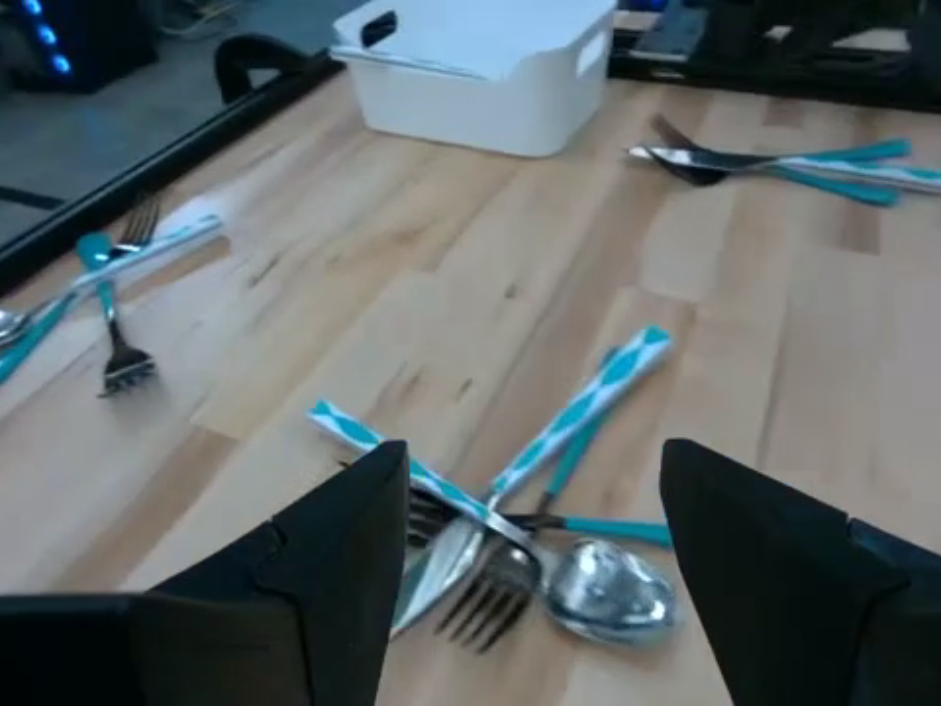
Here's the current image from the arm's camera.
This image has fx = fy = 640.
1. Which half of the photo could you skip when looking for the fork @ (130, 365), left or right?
right
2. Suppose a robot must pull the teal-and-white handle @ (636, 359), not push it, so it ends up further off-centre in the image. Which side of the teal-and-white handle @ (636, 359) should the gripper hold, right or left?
right
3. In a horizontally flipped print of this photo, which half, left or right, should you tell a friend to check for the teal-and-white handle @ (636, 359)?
left
